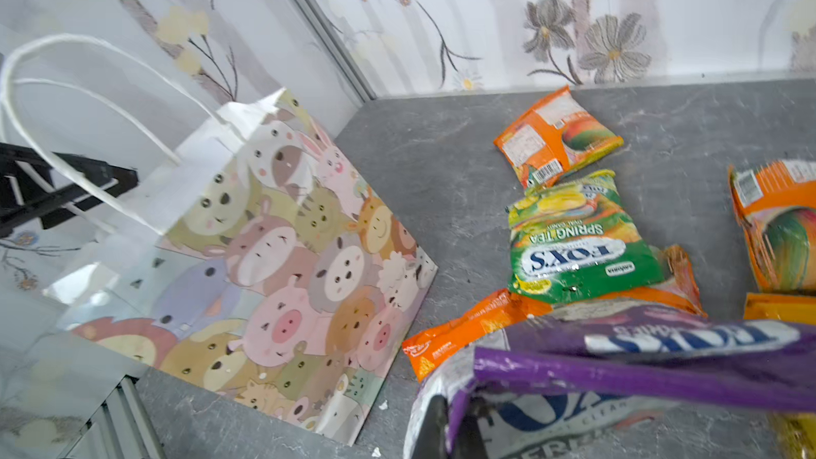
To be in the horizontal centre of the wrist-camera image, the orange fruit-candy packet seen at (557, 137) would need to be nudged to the left.
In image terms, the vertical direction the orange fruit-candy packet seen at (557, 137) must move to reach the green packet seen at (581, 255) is down.
